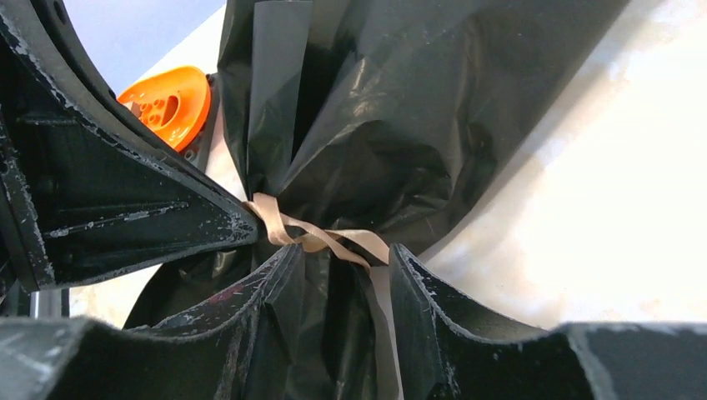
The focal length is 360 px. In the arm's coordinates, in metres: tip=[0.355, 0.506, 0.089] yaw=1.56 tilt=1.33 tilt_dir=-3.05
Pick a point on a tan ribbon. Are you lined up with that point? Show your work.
Tan ribbon: at (318, 239)
Going straight down, the gripper lands at: (365, 266)
Offset right in the image ≈ -0.014 m
Offset up in the image ≈ 0.009 m
Image right, in the arm's axes = (cos(yaw), sin(yaw)) = (cos(1.56), sin(1.56)) = (0.011, 1.000)
Image up, in the arm's axes = (-sin(yaw), cos(yaw)) = (-1.000, 0.011)
Move = offset right · image right + offset up · image up = -0.014 · (0.011, 1.000) + 0.009 · (-1.000, 0.011) = (-0.009, -0.014) m
Goal = tip + move = (0.355, 0.506) + (-0.009, -0.014) = (0.346, 0.492) m
Length of the move = √((-0.009)² + (-0.014)²) = 0.017 m
Lined up (within 0.02 m)? 0.017 < 0.02, so yes
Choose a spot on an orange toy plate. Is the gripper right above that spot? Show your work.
Orange toy plate: at (170, 96)
Going straight down, the gripper lands at: (365, 266)
Offset right in the image ≈ -0.185 m
Offset up in the image ≈ 0.174 m
Image right, in the arm's axes = (cos(yaw), sin(yaw)) = (cos(1.56), sin(1.56)) = (0.011, 1.000)
Image up, in the arm's axes = (-sin(yaw), cos(yaw)) = (-1.000, 0.011)
Move = offset right · image right + offset up · image up = -0.185 · (0.011, 1.000) + 0.174 · (-1.000, 0.011) = (-0.176, -0.183) m
Goal = tip + move = (0.355, 0.506) + (-0.176, -0.183) = (0.179, 0.323) m
Length of the move = √((-0.176)² + (-0.183)²) = 0.254 m
Lined up (within 0.02 m)? 0.254 ≥ 0.02, so no
